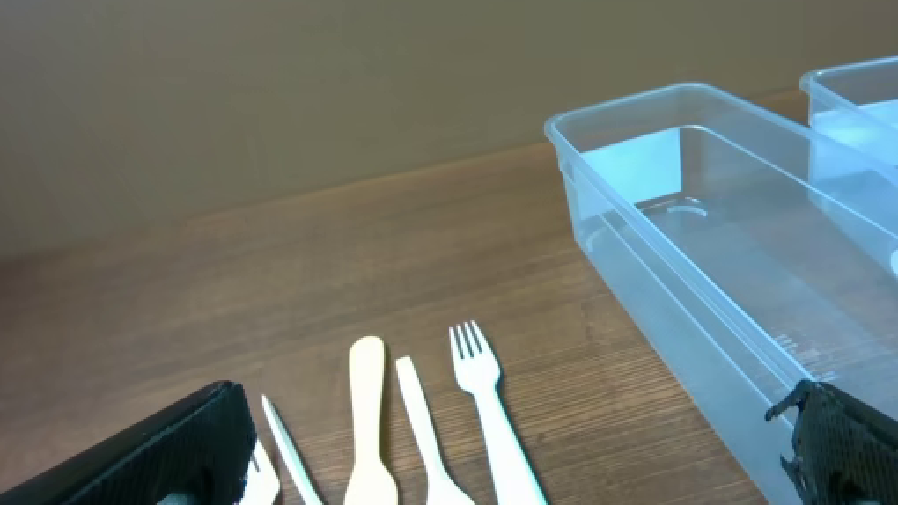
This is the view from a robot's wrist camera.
Where does the white plastic utensil at column 448, row 495 lie vertically with respect to the gripper's line of approach, according to the wrist camera?
=> down: 17.7 centimetres
I'm aiming for the white plastic fork at column 476, row 361: left or right from here?
=> left
Robot, is the container at column 754, row 229 under 60 centimetres from your finger tips? Yes or no?
=> yes
If the end effector travels 30 centimetres straight along where it's pointed, does it stop short of the white plastic fork at column 476, row 361? Yes or no?
=> no
From the jaws, how far left or right is the white plastic utensil at column 448, row 495?
=> left: 3.7 centimetres
What forward distance along the tool axis separates the fingertips from the white plastic utensil at column 448, row 495?
=> about 11.7 centimetres
